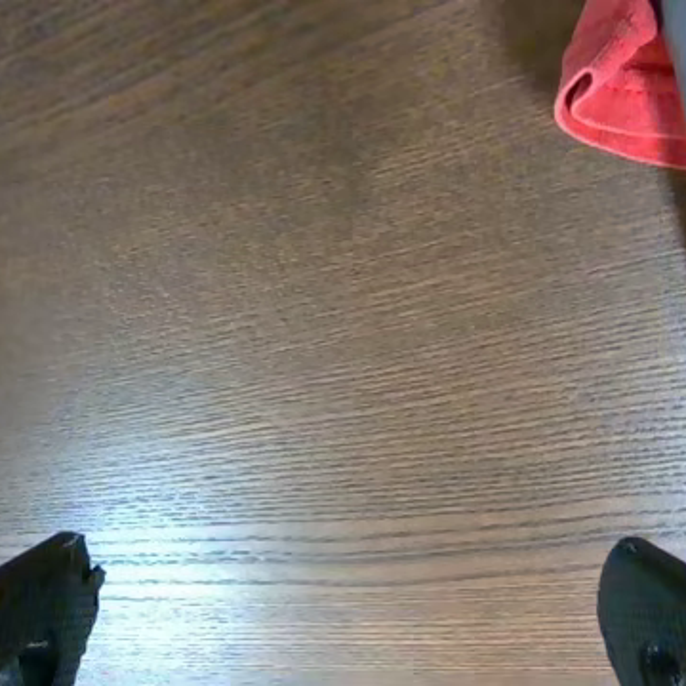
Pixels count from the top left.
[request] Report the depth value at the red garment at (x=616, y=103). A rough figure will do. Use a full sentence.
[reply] In this image, the depth of the red garment is roughly 6 inches.
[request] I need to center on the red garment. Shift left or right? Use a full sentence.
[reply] The side of the gripper that the red garment is on is the right.
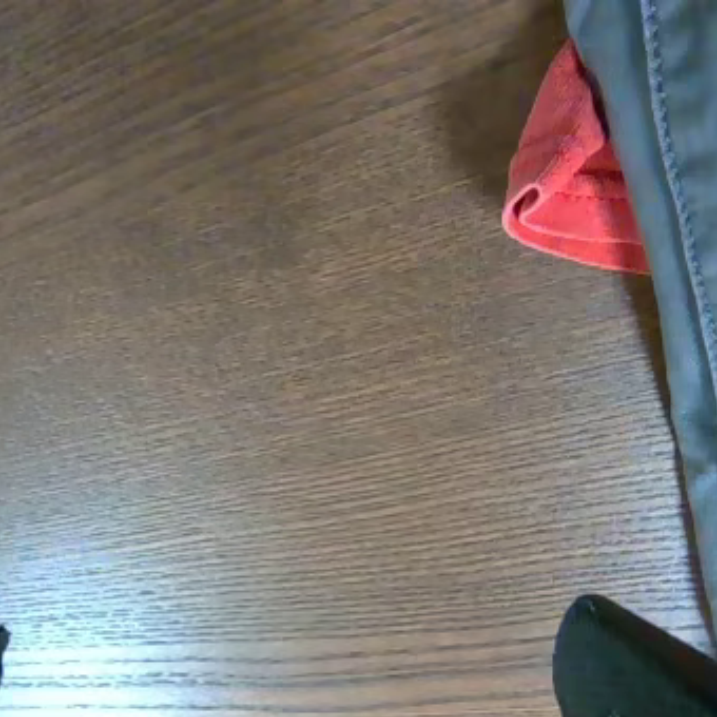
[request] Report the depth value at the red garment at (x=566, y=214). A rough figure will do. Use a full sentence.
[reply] In this image, the depth of the red garment is roughly 6 inches.
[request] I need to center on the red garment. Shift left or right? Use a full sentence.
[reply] The side of the gripper that the red garment is on is the right.
